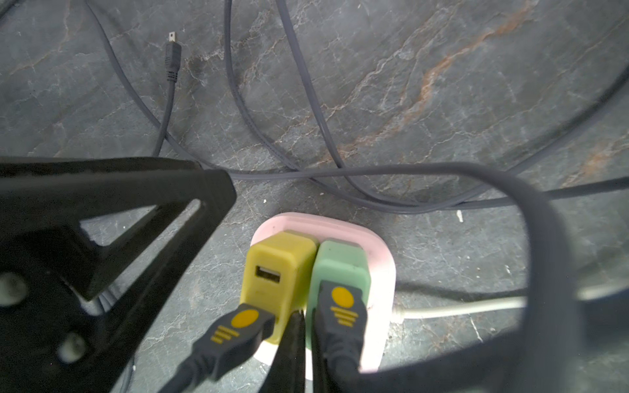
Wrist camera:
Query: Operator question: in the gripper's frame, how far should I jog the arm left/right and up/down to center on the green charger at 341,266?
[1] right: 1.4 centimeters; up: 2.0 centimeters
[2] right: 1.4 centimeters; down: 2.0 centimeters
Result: [1]
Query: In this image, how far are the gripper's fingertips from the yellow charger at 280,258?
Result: 2.8 centimeters
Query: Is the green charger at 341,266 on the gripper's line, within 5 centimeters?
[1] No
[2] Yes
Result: [2]
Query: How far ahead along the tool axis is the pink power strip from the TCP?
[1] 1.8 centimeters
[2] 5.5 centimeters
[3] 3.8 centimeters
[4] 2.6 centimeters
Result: [2]
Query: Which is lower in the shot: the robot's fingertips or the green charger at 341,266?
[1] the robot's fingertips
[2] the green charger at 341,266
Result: [1]
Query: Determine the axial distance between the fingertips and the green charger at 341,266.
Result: 0.9 centimeters
